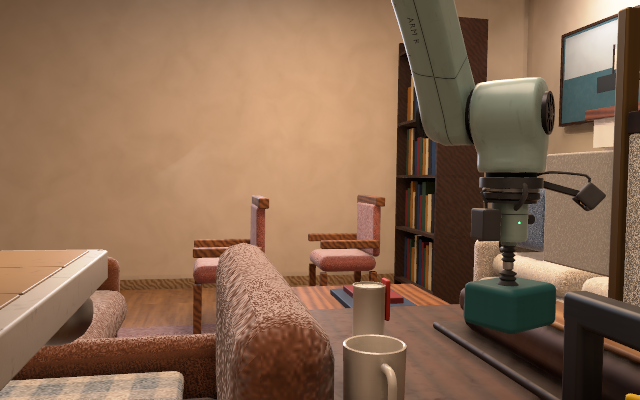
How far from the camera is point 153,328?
11.820 feet

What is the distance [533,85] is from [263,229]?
3.014 m

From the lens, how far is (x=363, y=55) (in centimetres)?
527.0

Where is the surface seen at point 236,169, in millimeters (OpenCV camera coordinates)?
(-781, -285, 5061)

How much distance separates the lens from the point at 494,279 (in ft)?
2.161

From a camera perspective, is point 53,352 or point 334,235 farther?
point 334,235

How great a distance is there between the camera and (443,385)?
82.9 cm

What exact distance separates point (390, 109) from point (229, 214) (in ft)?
6.159

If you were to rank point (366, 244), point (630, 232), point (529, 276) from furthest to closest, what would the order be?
point (366, 244) > point (529, 276) > point (630, 232)

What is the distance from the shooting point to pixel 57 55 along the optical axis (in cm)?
469.8

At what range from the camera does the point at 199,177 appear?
499.4cm

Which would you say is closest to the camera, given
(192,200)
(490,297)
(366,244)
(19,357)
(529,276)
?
(19,357)

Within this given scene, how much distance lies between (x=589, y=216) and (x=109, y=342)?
46.82 inches

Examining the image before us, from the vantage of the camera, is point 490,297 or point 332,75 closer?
point 490,297

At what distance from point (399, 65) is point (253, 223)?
244.6 centimetres

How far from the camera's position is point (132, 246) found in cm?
489.6

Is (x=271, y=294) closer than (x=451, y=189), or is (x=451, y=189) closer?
(x=271, y=294)

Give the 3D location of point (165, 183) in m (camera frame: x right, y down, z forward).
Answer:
(-1.408, -0.150, 4.933)

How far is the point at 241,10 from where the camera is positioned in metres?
5.008

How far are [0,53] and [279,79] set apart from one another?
7.845ft

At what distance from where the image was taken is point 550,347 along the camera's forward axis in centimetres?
80.3

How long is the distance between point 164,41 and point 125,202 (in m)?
1.492

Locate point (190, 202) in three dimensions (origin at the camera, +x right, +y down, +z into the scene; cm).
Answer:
(-119.3, 2.3, 498.6)
